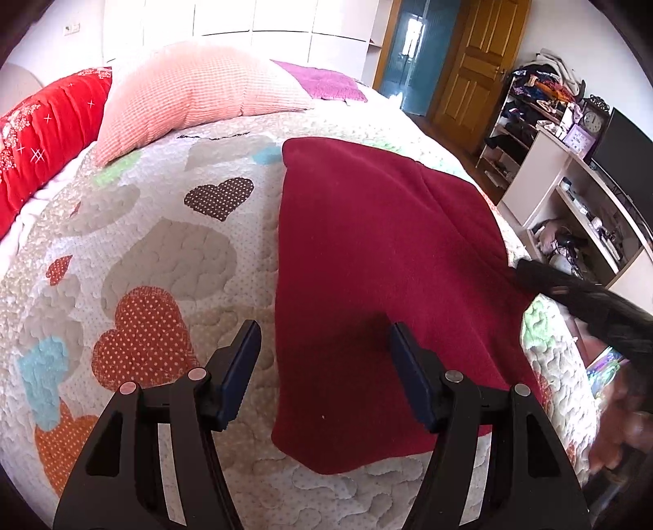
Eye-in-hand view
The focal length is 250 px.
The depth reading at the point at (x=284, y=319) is 13.5 cm.
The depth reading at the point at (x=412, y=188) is 19.0 cm.
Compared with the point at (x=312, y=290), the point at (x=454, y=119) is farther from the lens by 193.7 cm.
